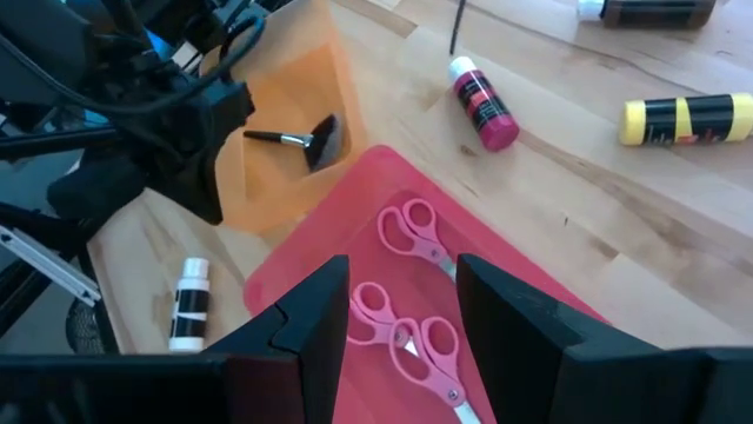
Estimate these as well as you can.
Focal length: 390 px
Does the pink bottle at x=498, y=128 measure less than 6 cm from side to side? Yes
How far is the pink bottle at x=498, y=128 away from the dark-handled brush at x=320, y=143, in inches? About 7.6 in.
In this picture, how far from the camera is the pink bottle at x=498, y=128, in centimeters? The depth is 33.0 cm.
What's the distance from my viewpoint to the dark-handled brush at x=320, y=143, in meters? I'd say 0.426 m.
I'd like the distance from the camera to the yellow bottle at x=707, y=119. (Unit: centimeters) 26.8 cm from the camera.
